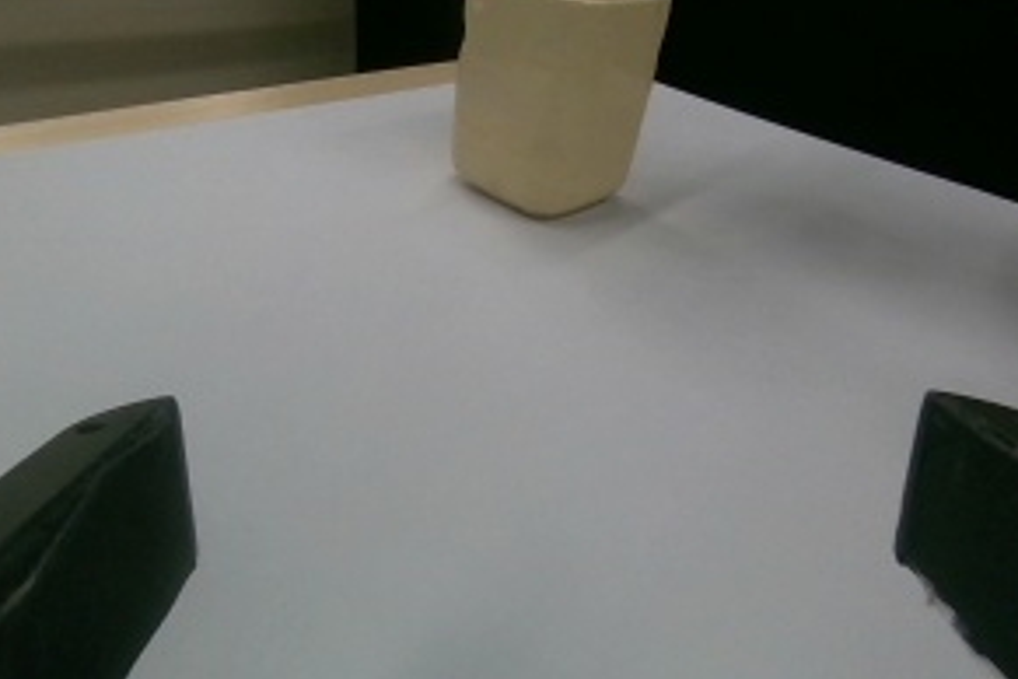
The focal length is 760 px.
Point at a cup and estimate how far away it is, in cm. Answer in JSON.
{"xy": [564, 29], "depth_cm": 34.4}
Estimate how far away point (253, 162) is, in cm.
41.7
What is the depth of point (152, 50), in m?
1.47
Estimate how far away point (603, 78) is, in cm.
36.4
